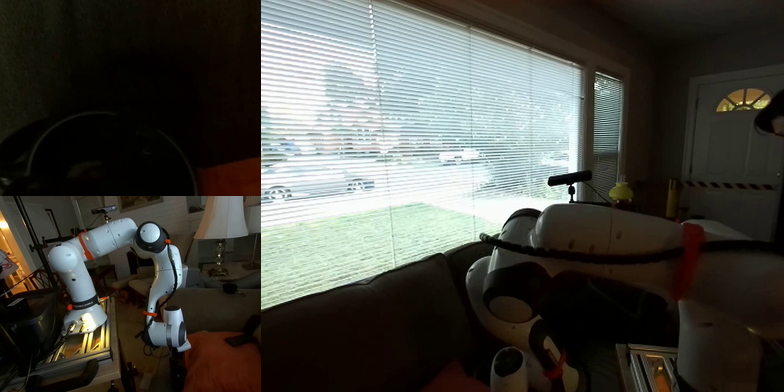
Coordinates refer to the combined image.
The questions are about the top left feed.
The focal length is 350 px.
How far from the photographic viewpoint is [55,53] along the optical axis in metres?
0.241

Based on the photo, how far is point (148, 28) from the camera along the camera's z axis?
8.98 inches

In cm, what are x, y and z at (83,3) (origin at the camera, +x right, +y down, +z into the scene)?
(-3.0, -6.0, 22.9)

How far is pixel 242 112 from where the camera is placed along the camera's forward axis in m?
0.237

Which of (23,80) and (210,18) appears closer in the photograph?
(210,18)

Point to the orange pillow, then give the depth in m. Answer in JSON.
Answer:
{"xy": [257, 188], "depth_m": 0.197}

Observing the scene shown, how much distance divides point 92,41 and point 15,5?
2.15 inches

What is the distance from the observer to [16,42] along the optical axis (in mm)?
242

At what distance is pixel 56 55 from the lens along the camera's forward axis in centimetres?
24.2

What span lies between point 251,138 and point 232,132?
0.54 inches

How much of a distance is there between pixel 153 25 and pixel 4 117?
5.03 inches

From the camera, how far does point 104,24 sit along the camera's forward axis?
0.231 meters

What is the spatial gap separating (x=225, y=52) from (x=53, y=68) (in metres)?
0.116

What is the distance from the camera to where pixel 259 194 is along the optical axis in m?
0.194

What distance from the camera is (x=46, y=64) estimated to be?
0.245 m

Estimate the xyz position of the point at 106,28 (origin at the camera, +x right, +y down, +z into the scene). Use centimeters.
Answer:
(-1.5, -4.6, 23.2)
